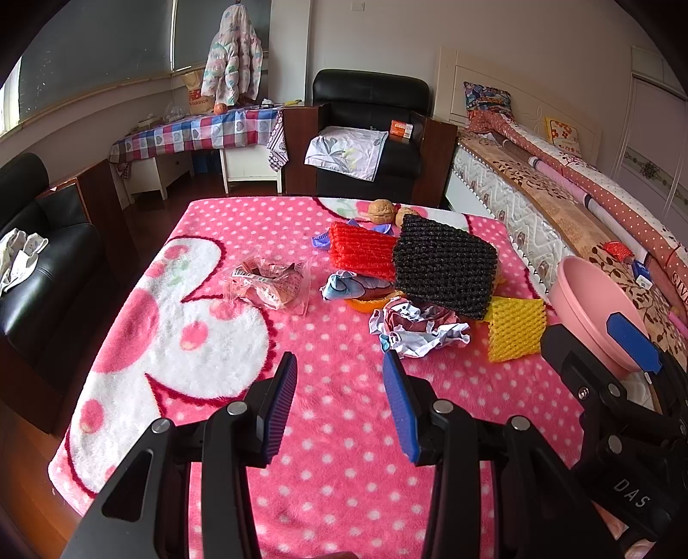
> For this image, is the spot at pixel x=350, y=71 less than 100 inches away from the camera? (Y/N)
Y
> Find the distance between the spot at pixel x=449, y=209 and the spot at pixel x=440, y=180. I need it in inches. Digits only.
8.0
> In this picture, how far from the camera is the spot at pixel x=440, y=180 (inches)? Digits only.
52.8
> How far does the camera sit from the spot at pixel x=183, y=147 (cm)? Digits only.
123.9
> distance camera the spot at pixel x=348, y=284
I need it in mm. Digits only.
227
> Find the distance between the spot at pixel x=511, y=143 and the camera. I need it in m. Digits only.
1.059
